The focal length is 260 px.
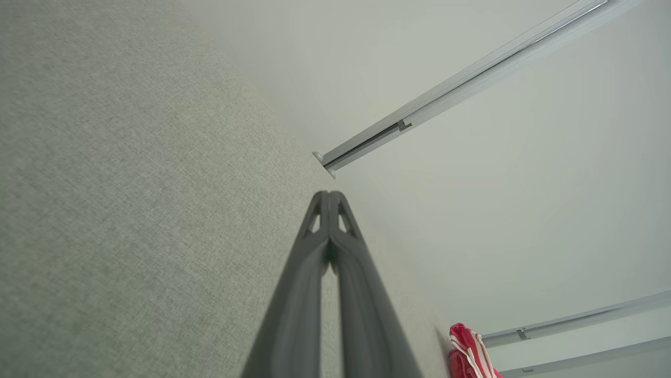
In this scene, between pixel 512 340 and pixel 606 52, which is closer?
pixel 606 52

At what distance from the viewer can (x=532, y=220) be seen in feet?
2.62

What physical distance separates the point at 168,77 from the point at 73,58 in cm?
7.5

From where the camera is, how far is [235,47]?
651 millimetres

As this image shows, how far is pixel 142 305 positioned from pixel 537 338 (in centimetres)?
146.9

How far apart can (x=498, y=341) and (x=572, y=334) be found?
0.29m

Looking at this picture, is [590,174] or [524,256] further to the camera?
[524,256]

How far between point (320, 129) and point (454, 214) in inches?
19.90

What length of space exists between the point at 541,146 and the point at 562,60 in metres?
0.22

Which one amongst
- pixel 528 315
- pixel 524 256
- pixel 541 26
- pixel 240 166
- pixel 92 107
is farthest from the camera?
pixel 528 315

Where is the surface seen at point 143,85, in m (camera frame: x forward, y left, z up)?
(0.216, 0.164, 0.081)

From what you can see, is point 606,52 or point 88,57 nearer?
point 88,57

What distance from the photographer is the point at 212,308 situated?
6.92 inches

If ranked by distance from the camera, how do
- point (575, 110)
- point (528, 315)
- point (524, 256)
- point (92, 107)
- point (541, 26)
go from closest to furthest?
point (92, 107), point (541, 26), point (575, 110), point (524, 256), point (528, 315)

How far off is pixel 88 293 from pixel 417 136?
2.327ft

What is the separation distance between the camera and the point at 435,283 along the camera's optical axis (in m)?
1.00

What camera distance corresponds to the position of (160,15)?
11.34 inches

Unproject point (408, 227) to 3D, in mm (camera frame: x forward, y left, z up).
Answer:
(876, -253, -160)

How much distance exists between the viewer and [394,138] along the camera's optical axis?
0.73 m

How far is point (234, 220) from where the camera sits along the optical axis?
0.23m

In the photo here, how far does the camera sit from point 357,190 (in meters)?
0.83

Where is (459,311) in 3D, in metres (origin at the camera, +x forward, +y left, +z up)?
(1.063, -0.524, -0.551)

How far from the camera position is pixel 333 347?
244mm
